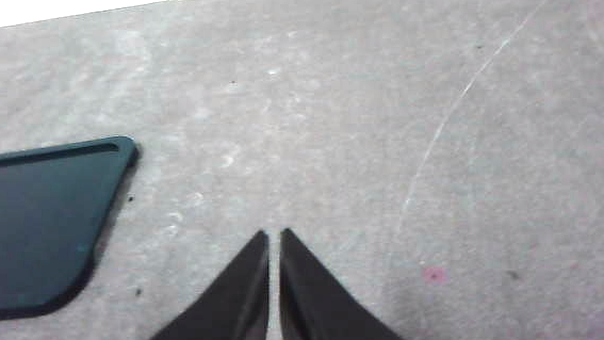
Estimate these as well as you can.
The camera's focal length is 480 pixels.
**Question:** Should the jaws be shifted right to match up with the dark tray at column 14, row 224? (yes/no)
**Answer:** No

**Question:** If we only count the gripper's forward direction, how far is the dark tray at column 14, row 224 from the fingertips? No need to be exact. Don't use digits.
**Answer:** Eighteen centimetres

